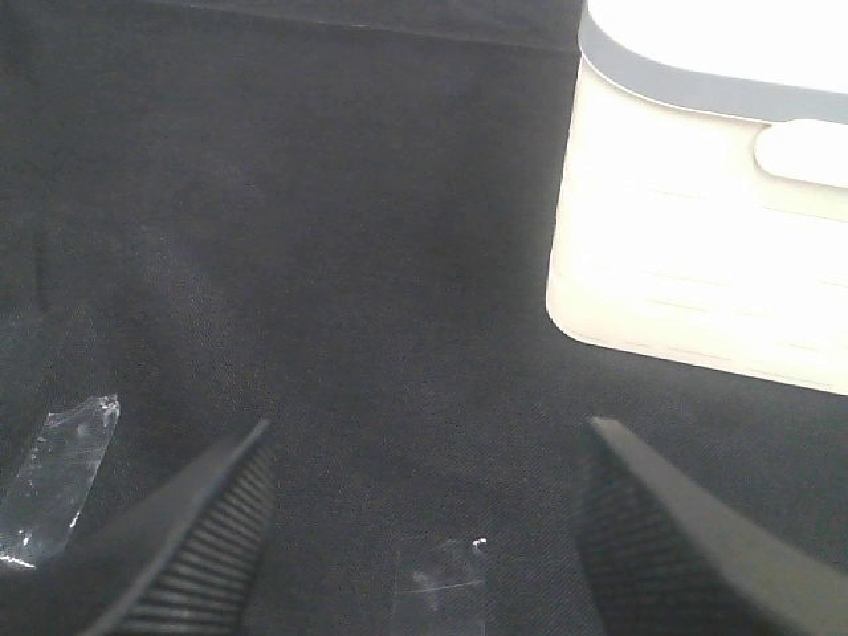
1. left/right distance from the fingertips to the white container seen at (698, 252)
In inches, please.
Estimate: 5.6in right.
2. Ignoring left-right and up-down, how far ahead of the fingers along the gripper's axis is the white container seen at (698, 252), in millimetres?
Approx. 218mm.
